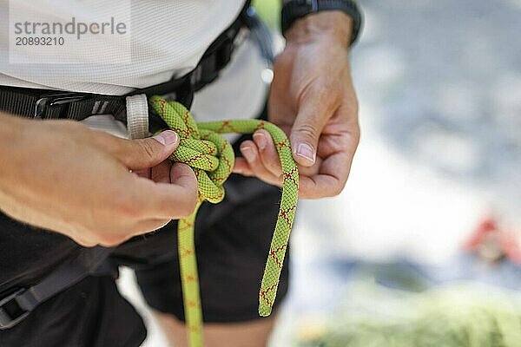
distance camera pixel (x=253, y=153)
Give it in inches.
31.0 in.
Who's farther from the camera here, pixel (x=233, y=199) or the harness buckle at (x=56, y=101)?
Pixel (x=233, y=199) is the farther one.
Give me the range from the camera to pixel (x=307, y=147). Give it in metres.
Estimated at 0.772 m.
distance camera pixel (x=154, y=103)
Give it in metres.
Its depth is about 0.754 m.
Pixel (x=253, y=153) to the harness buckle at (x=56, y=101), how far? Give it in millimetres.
They're about 159 mm apart.
